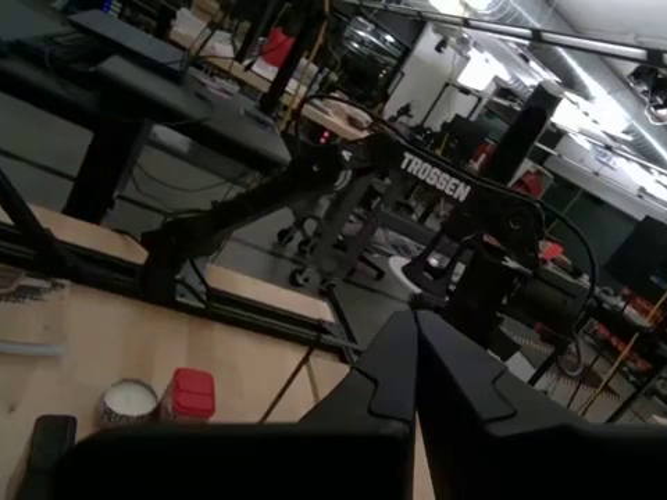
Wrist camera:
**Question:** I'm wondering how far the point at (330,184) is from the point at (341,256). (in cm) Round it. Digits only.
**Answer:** 244

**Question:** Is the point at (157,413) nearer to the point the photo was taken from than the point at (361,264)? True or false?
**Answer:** True.

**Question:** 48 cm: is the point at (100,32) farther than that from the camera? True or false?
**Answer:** True.

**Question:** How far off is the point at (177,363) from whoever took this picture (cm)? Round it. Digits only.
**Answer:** 67

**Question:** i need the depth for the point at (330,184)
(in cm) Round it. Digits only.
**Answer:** 57

